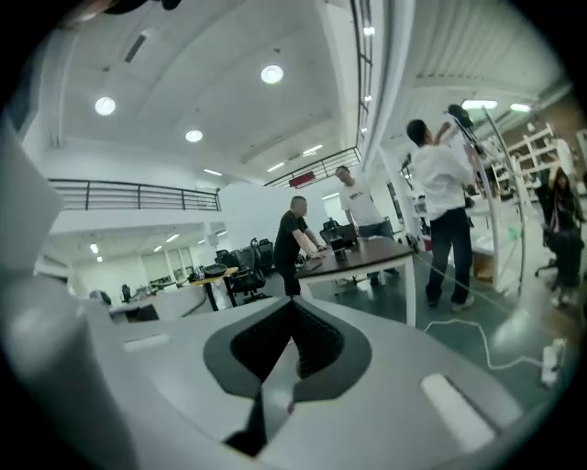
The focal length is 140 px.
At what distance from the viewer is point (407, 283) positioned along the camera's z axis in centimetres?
72.0

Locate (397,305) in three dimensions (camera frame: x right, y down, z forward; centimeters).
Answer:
(117.4, 84.3, 125.1)

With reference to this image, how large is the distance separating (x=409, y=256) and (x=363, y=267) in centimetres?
30.5

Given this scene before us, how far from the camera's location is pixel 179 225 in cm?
363.2

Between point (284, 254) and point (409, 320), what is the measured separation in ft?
4.496

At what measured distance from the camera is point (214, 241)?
4092mm

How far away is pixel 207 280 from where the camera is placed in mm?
1766

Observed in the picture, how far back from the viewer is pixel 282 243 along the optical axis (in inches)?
65.93

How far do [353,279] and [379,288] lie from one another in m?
0.657

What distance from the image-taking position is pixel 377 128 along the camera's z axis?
6.675 feet

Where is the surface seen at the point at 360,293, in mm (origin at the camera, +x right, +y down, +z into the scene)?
(998, 931, 1856)

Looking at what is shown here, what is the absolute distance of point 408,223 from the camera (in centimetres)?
233.0

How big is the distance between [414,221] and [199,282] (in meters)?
3.944

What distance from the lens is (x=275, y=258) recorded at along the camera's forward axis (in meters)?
1.744

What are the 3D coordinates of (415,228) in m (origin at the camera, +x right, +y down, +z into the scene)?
(2.464, -0.054, 2.284)

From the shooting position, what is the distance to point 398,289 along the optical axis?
1.554 meters
